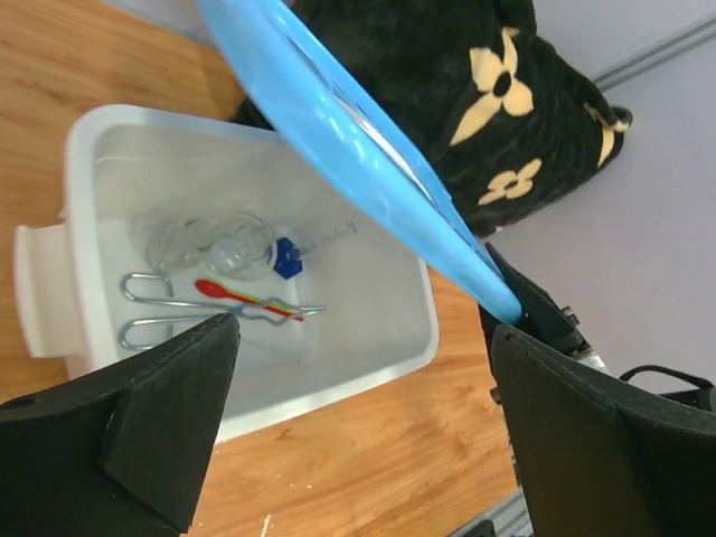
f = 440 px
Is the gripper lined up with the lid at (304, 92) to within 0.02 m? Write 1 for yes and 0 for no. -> 0
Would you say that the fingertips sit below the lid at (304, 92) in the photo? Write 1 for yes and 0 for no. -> 1.
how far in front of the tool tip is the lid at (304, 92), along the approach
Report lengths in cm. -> 6.7 cm.
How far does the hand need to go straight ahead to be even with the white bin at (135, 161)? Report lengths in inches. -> 7.8 in.
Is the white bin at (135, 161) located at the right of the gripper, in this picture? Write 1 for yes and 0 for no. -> 0
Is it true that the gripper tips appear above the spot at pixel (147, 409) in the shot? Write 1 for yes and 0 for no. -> 1.
